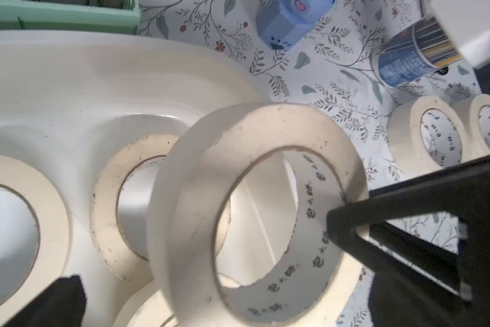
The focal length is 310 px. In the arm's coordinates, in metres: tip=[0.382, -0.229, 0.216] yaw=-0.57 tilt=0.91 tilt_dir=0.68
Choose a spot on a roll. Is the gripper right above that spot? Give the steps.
Roll: pixel (255, 326)
Going straight down, the gripper lands at: (195, 282)
Error right in the picture ≈ 0.032 m
Error up in the picture ≈ -0.018 m
Picture right, in the arm's axes = (cos(yaw), sin(yaw)) = (cos(-0.57), sin(-0.57)) = (0.842, -0.540)
Picture up, in the arm's axes = (-sin(yaw), cos(yaw)) = (0.540, 0.842)
Move = error right · picture right + error up · picture up = 0.032 · (0.842, -0.540) + (-0.018) · (0.540, 0.842) = (0.017, -0.032) m
Target = tip + move = (0.382, -0.229) + (0.017, -0.032) = (0.399, -0.261) m
Distance to move = √(0.017² + (-0.032)²) = 0.036 m
Lined up (within 0.02 m)? 0.036 ≥ 0.02, so no
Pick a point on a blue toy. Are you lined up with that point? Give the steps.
Blue toy: pixel (303, 0)
Going straight down, the gripper lands at: (195, 282)
Error right in the picture ≈ 0.138 m
Error up in the picture ≈ 0.242 m
Picture right, in the arm's axes = (cos(yaw), sin(yaw)) = (cos(-0.57), sin(-0.57)) = (0.842, -0.540)
Picture up, in the arm's axes = (-sin(yaw), cos(yaw)) = (0.540, 0.842)
Move = error right · picture right + error up · picture up = 0.138 · (0.842, -0.540) + 0.242 · (0.540, 0.842) = (0.247, 0.129) m
Target = tip + move = (0.382, -0.229) + (0.247, 0.129) = (0.629, -0.100) m
Distance to move = √(0.247² + 0.129²) = 0.279 m
Lined up (within 0.02 m)? 0.279 ≥ 0.02, so no
